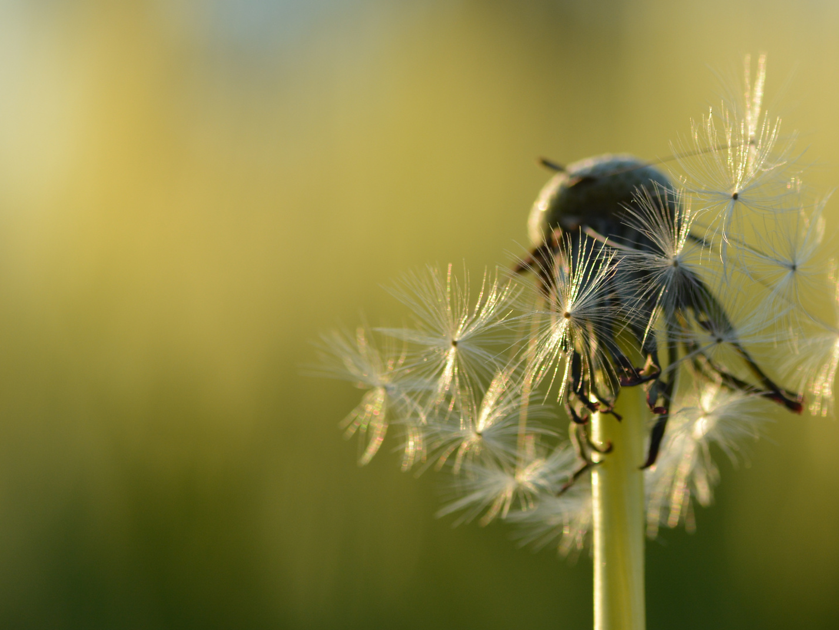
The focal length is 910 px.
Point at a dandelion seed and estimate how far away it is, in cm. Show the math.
Position in the image: (739, 158)
Edge pixels: (722, 251), (760, 55)
Size in pixels = sqrt((760 - 722)**2 + (251 - 55)**2) = 200 px
Real size ~ 1.5 cm
Depth = focal length * real size / size in pixels = 910 * 1.5 / 200 = 6.8 cm
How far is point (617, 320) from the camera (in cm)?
6.5
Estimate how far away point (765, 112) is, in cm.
7.1
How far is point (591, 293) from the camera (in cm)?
6.4
